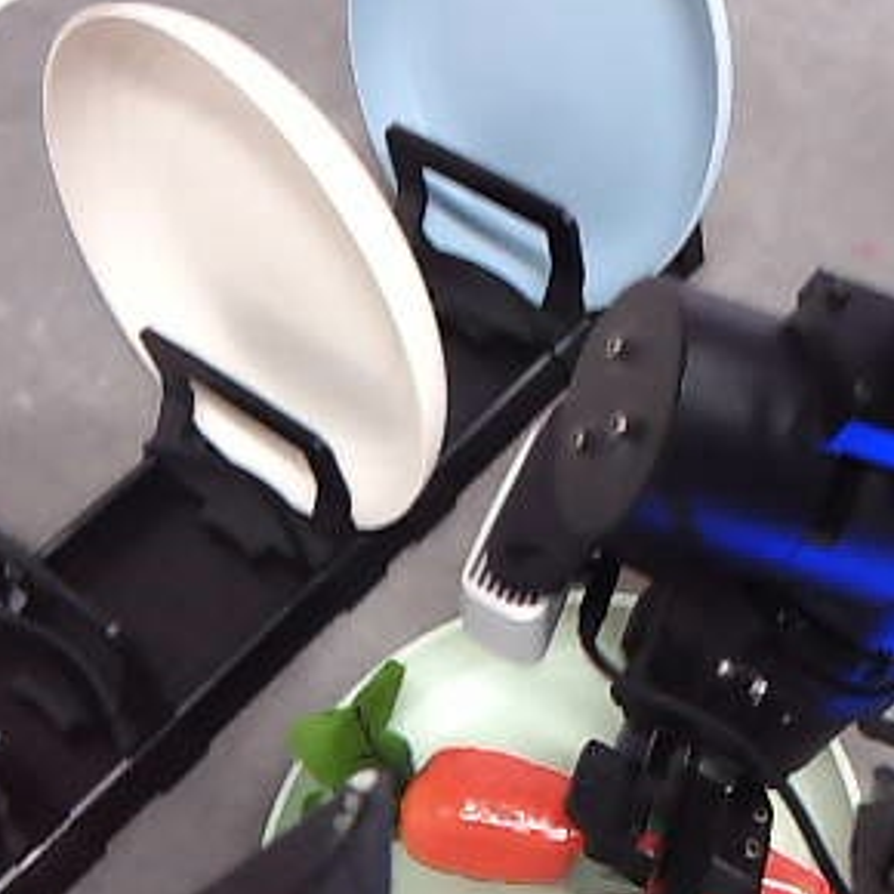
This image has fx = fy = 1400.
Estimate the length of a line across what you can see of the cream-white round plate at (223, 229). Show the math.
True size: about 19.3 cm
Opposite edges: (90, 11), (409, 506)
Size in the image = sqrt((409 - 90)^2 + (506 - 11)^2) = 589 px
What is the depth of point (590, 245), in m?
0.578
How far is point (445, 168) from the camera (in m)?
0.584
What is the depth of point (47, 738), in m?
0.512
